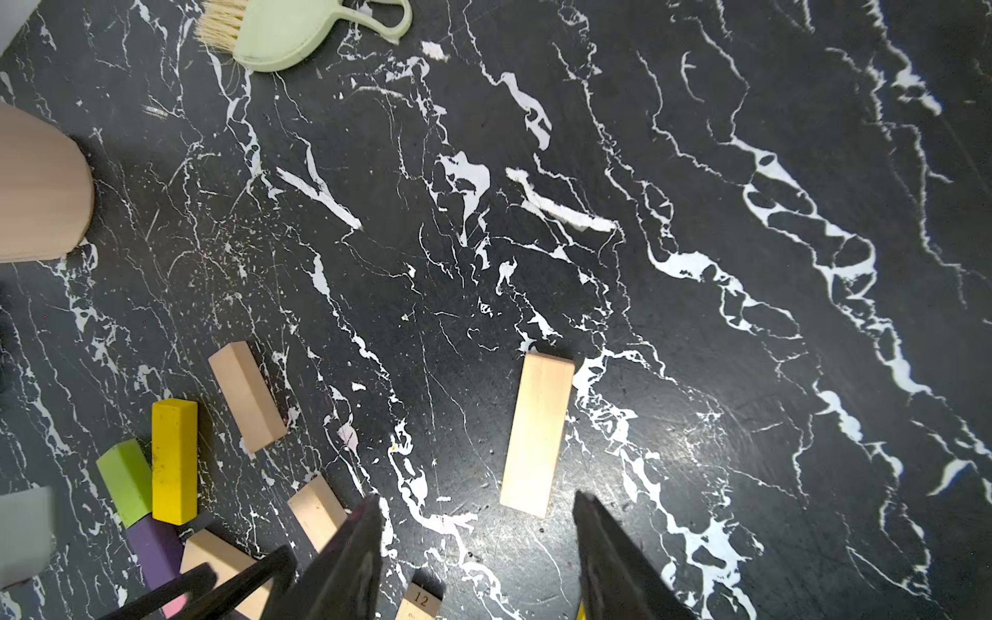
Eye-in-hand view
* **the lime green block near (122, 466) left/right of gripper:** Left
* **lateral gap from the gripper to the plain tan wooden block near (545, 380):** 3.6 cm right
* **the yellow block near (173, 414) L/R of the jaws:** Left
* **the lime green block near (122, 466) forward distance from tips along the tool axis:** 14.1 cm
